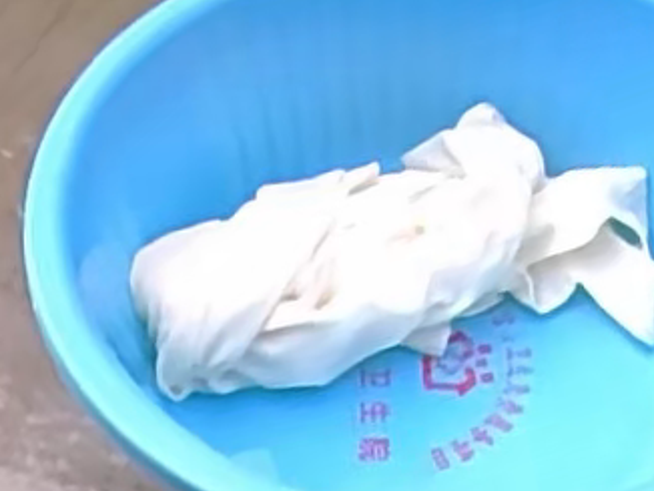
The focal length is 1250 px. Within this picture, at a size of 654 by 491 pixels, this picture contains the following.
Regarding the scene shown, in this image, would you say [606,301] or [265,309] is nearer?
[265,309]

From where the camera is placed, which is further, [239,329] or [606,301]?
[606,301]

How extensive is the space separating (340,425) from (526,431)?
93 millimetres

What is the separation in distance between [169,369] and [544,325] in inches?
7.98

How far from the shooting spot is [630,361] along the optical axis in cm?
64.6

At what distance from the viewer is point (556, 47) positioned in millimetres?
644

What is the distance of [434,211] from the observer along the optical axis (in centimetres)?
64.6

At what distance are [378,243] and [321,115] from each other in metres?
0.093

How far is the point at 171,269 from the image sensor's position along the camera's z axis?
2.028 ft

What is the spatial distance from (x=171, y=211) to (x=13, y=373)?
12.7cm

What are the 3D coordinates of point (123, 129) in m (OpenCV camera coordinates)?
(-0.100, -0.057, 0.614)

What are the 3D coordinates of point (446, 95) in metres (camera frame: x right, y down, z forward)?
(0.067, -0.084, 0.692)

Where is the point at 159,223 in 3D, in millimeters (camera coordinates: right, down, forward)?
(-85, -11, 637)

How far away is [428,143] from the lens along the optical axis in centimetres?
70.4

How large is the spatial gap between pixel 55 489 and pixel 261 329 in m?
0.129

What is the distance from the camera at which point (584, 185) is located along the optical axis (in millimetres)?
668

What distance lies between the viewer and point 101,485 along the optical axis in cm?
61.5

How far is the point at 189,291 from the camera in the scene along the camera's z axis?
0.608m

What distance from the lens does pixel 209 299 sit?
602mm

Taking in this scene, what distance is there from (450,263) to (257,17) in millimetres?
163
